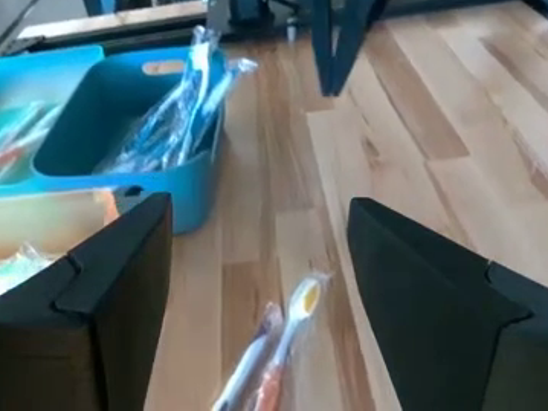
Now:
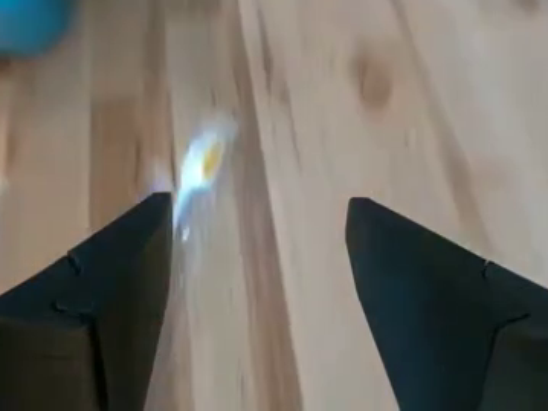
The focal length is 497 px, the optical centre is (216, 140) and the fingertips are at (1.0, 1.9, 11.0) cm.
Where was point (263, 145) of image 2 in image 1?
[349, 294]
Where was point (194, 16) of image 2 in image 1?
[295, 210]
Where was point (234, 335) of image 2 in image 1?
out of view
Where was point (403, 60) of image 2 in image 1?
[452, 231]
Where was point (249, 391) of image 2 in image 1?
out of view
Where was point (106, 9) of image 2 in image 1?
[231, 207]
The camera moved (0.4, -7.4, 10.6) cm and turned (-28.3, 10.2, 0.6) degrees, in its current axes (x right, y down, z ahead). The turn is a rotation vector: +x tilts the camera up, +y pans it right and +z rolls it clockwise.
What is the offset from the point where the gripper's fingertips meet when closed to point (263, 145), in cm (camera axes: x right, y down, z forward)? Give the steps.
In image 1: (349, 294)
Lens distortion: small
With the camera's turn undone = (349, 294) rotated by (28.3, -10.2, -0.6) degrees = (254, 40)
Shift in y = 40 - 145 = -105 px
Pixels from centre = 40 - 140 = -100 px
Depth = (focal length * move down - pixels from centre * move ahead) / shift = (497 * (-7.4) - (-100) * 10.6) / (-105) = (-3677.8 - (-1060)) / (-105) = -2617.8 / (-105) = 24.9 cm
Right of the camera = (x - centre x) * depth / focal length = (263 - 216) * 24.9 / 497 = 2.4 cm
Down from the camera = (y - centre y) * depth / focal length = (145 - 140) * 24.9 / 497 = 0.3 cm
Offset = (right, down, depth) - fingertips = (2.4, 0.3, 24.9) - (1.0, 1.9, 11.0) = (1.4, -1.6, 13.9) cm
Between the fingers? no
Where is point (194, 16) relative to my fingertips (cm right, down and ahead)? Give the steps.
In image 1: (295, 210)
Lens distortion: small
With the camera's turn undone = (295, 210) rotated by (28.3, -10.2, -0.6) degrees = (205, -44)
Shift in y = -44 - 16 = -60 px
Pixels from centre = -44 - 140 = -184 px
Depth = (focal length * move down - pixels from centre * move ahead) / shift = (497 * (-7.4) - (-184) * 10.6) / (-60) = (-3677.8 - (-1950.4)) / (-60) = -1727.4 / (-60) = 28.8 cm
Right of the camera = (x - centre x) * depth / focal length = (194 - 216) * 28.8 / 497 = -1.3 cm
Down from the camera = (y - centre y) * depth / focal length = (16 - 140) * 28.8 / 497 = -7.2 cm
Offset = (right, down, depth) - fingertips = (-1.3, -7.2, 28.8) - (1.0, 1.9, 11.0) = (-2.3, -9.1, 17.8) cm
Between the fingers? no
